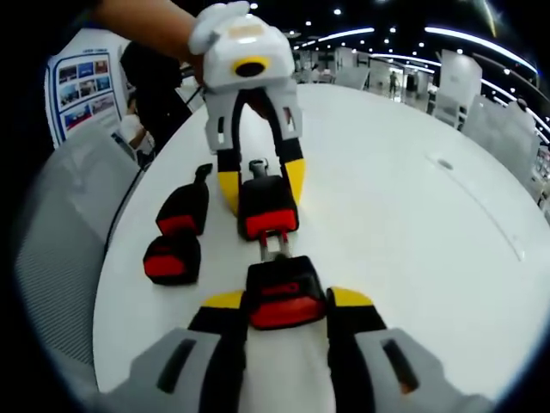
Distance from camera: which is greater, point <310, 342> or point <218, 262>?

point <218, 262>

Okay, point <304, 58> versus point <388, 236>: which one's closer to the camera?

point <388, 236>

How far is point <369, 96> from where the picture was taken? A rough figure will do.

roughly 82 cm

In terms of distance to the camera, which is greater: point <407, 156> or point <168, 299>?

point <407, 156>

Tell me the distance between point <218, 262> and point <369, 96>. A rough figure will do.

roughly 114 cm

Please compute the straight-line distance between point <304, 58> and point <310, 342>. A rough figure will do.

roughly 690 cm

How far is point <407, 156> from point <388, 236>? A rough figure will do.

roughly 22 cm

